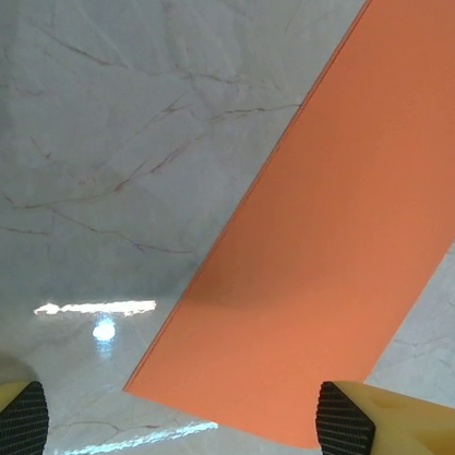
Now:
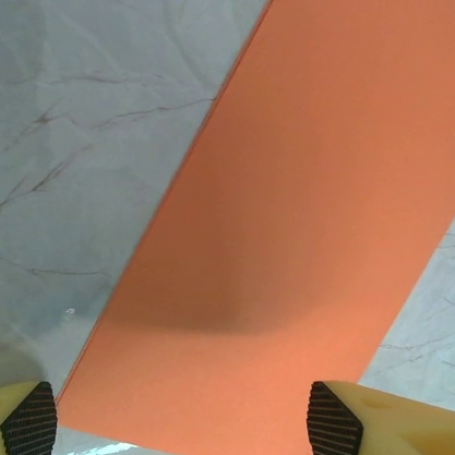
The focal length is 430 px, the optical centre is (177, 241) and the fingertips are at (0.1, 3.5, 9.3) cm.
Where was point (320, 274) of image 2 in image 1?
[356, 268]
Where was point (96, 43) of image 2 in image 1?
[220, 47]
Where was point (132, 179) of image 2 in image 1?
[228, 170]
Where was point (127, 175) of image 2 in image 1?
[225, 165]
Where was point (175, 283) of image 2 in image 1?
[246, 267]
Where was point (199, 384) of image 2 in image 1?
[252, 362]
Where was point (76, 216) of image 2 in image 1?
[180, 199]
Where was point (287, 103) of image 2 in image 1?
[354, 114]
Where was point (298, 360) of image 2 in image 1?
[331, 345]
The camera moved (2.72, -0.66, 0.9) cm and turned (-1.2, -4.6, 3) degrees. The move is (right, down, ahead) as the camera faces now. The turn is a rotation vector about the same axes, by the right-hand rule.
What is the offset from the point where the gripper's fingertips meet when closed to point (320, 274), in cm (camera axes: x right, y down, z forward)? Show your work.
In image 1: (356, 268)
Lens distortion: small
Without the rotation = (356, 268) rotated by (1.2, 4.6, -3) degrees = (399, 249)
Disparity in x = 399 - 320 = 79 px
Pixels from centre = 399 - 177 = 222 px
Depth = (focal length * move right - pixels from centre * move ahead) / disparity = (430 * 2.72 - 222 * 0.9) / 79 = (1169.6 - 199.8) / 79 = 969.8 / 79 = 12.3 cm
Right of the camera = (x - centre x) * depth / focal length = (320 - 177) * 12.3 / 430 = 4.1 cm
Down from the camera = (y - centre y) * depth / focal length = (274 - 241) * 12.3 / 430 = 0.9 cm
From the fingertips = (right, down, depth) - fingertips = (4.1, 0.9, 12.3) - (0.1, 3.5, 9.3) = (4.0, -2.6, 3.0) cm
Between the fingers? no
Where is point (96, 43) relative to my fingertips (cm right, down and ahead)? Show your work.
In image 1: (220, 47)
Lens distortion: small
Without the rotation = (220, 47) rotated by (1.2, 4.6, -3) degrees = (245, 31)
Disparity in x = 245 - 96 = 149 px
Pixels from centre = 245 - 177 = 68 px
Depth = (focal length * move right - pixels from centre * move ahead) / disparity = (430 * 2.72 - 68 * 0.9) / 149 = (1169.6 - 61.2) / 149 = 1108.4 / 149 = 7.4 cm
Right of the camera = (x - centre x) * depth / focal length = (96 - 177) * 7.4 / 430 = -1.4 cm
Down from the camera = (y - centre y) * depth / focal length = (43 - 241) * 7.4 / 430 = -3.4 cm
From the fingertips = (right, down, depth) - fingertips = (-1.4, -3.4, 7.4) - (0.1, 3.5, 9.3) = (-1.5, -6.9, -1.9) cm
Between the fingers? no
